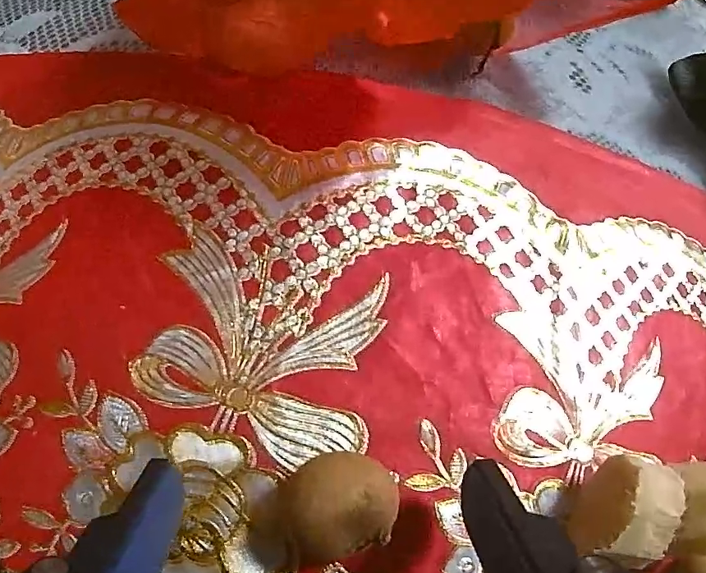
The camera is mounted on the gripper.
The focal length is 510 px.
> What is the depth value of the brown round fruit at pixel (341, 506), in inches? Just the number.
4
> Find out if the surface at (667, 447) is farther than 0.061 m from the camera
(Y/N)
Y
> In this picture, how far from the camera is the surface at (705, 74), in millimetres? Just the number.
233
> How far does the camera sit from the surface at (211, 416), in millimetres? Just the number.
131
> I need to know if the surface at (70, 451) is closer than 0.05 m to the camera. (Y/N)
N
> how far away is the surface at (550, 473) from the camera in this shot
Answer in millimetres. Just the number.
138
